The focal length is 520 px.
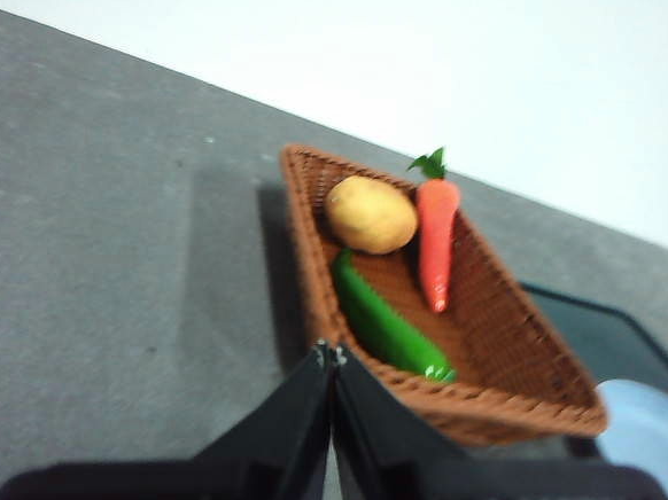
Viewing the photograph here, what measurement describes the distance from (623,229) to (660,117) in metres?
0.24

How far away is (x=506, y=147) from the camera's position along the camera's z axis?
0.88m

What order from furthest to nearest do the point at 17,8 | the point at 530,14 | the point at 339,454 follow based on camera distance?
the point at 530,14, the point at 17,8, the point at 339,454

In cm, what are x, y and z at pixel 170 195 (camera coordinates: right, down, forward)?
(-13.6, -4.6, 43.5)

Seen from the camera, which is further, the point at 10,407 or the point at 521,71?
the point at 521,71

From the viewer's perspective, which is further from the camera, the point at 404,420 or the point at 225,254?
the point at 225,254

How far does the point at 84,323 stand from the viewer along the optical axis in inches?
11.23

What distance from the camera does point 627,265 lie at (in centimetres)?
85.3

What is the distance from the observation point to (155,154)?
48.8 cm

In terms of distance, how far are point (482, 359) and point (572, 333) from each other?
200mm

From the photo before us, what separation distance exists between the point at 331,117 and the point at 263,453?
75.8cm

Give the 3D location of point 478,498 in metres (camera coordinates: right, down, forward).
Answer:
(0.014, 0.025, 0.052)

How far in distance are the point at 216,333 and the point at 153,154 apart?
0.23m

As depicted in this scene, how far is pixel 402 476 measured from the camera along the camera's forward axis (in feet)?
0.20

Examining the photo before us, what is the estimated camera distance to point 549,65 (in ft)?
2.65

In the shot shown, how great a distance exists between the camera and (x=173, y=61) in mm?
709

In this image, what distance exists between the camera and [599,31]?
2.583 feet

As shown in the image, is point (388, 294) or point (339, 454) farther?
point (388, 294)

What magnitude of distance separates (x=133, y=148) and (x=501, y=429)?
38.4cm

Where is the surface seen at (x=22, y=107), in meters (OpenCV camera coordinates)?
(-0.271, -0.125, 0.456)

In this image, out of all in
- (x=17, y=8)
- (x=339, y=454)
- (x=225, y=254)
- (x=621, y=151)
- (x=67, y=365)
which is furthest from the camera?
(x=621, y=151)

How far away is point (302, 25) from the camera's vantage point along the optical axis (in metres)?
0.71

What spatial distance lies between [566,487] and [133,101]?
0.60m
